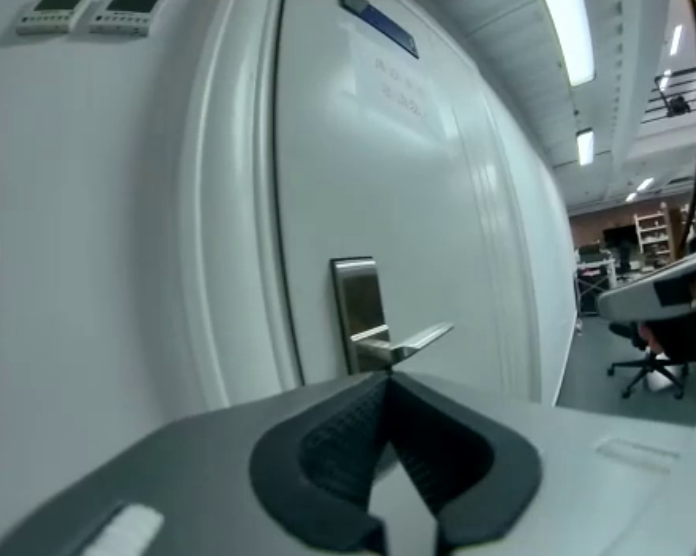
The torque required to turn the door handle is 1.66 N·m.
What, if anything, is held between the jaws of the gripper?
Nothing appears to be held
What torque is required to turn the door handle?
1.66 N·m
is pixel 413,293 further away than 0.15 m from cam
Yes
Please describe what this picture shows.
A wide-angle view shows a dark gripper in front of a closed white door with a metallic lever handle, with an office or laboratory area visible to the right.
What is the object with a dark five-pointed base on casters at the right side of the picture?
It is a swivel office chair.
